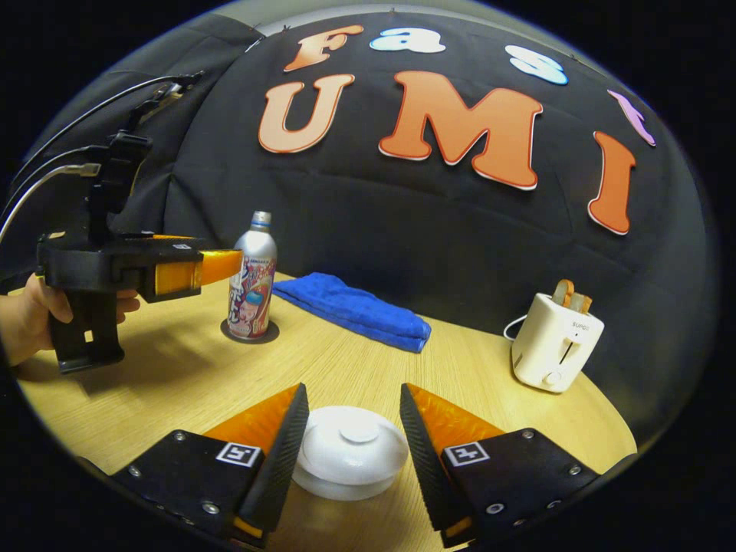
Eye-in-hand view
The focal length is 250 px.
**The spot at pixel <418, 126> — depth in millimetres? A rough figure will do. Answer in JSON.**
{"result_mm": 476}

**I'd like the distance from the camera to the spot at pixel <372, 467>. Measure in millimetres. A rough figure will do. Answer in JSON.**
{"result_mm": 96}

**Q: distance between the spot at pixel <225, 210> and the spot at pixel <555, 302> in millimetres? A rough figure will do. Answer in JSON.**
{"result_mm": 981}

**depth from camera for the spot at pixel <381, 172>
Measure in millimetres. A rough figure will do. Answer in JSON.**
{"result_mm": 543}

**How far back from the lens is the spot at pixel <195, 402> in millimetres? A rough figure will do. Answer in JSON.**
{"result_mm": 178}

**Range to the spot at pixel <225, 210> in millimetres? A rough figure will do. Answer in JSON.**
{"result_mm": 714}

